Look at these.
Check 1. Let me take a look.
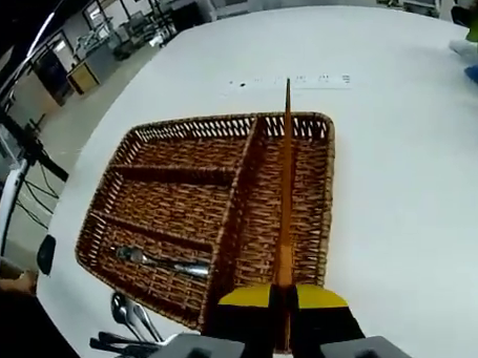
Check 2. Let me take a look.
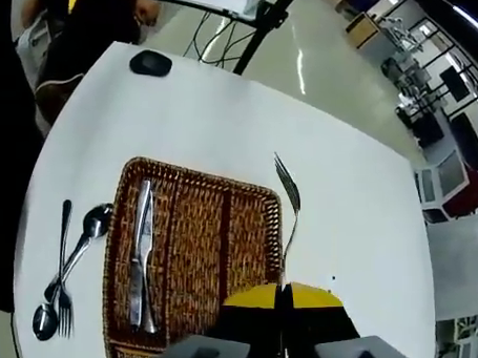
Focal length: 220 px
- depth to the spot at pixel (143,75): 17 inches.
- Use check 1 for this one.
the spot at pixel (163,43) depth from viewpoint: 147 inches.
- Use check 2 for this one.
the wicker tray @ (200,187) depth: 14 inches.
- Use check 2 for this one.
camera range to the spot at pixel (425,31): 130 inches.
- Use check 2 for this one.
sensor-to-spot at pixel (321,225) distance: 17 inches.
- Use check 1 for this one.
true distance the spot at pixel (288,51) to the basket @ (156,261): 20 inches.
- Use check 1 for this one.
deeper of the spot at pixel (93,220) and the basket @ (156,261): The spot at pixel (93,220).
